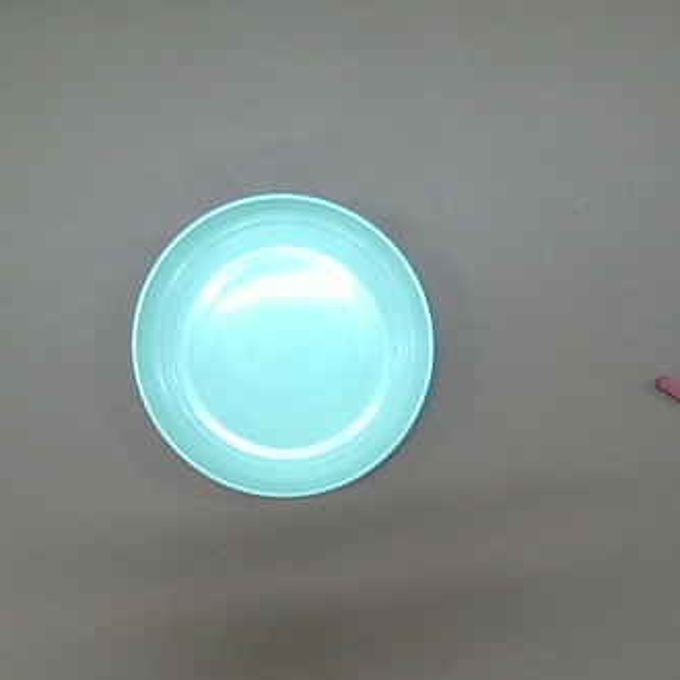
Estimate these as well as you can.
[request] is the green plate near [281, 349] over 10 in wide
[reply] No.
